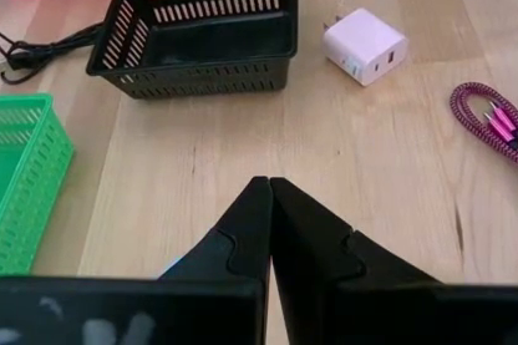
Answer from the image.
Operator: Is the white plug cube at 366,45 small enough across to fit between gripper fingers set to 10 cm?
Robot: Yep
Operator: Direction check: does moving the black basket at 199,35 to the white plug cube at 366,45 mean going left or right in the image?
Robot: right
